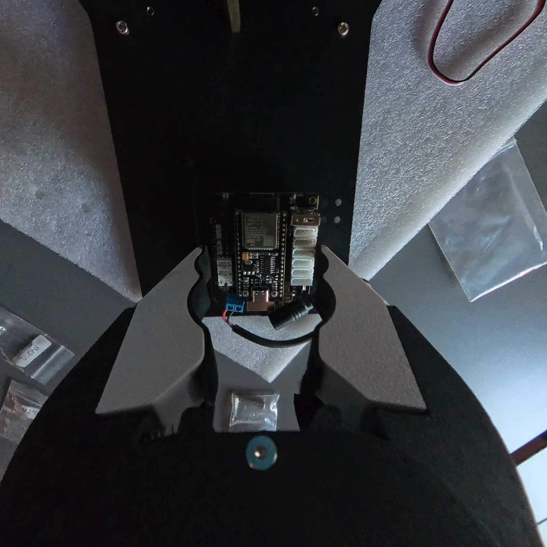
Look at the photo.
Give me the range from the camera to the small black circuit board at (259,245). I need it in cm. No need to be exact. 13 centimeters
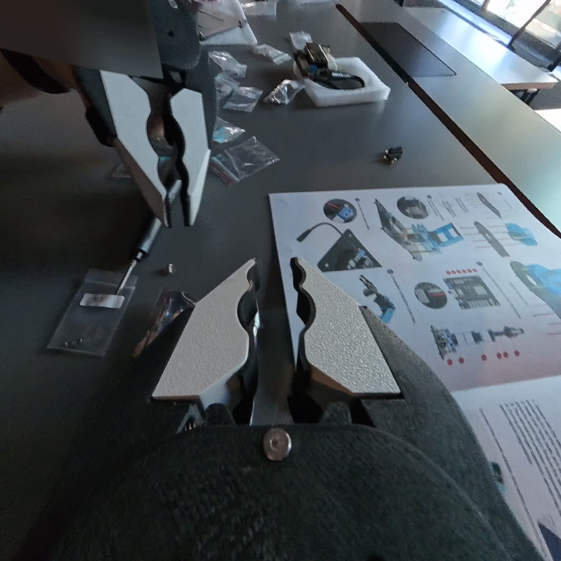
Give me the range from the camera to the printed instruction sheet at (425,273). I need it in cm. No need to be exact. 21 centimeters
